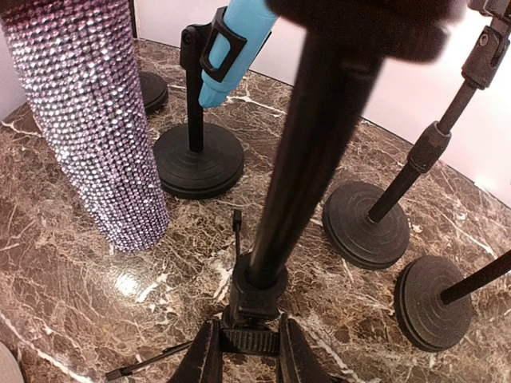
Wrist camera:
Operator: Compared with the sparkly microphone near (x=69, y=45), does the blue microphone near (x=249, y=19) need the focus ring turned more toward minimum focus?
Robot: No
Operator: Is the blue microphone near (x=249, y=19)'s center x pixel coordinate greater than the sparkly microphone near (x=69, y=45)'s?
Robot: Yes
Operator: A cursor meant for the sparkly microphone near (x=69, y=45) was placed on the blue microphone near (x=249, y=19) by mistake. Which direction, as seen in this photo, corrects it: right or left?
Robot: Left
